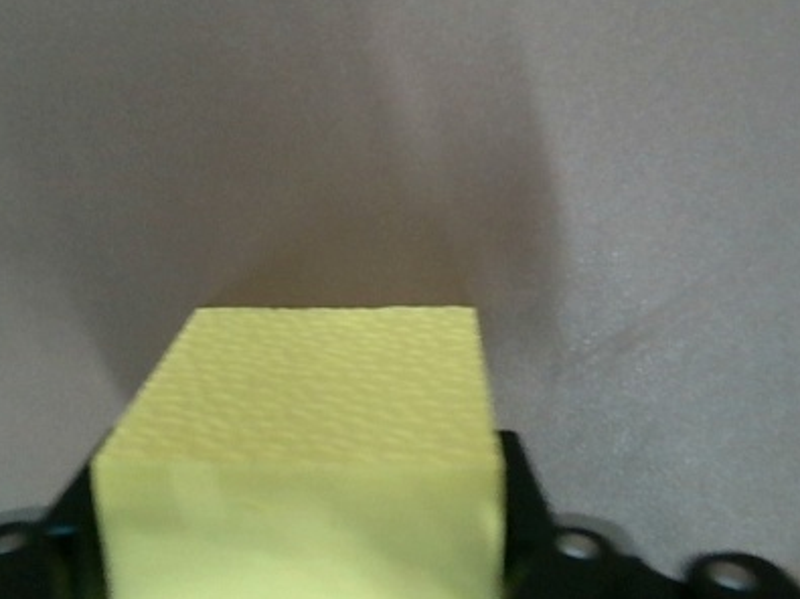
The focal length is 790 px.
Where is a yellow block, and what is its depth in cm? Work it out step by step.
Location: (300, 480)
Edge pixels: (96, 489), (501, 489)
Apparent size = 501 − 96 = 405 px
Actual size ≈ 5.9 cm
Distance from the camera = focal length × actual size / apparent size = 790 × 5.9 / 405 = 11.5 cm
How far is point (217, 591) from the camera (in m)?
0.12
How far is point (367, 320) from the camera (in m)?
0.16
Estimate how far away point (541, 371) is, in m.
0.17
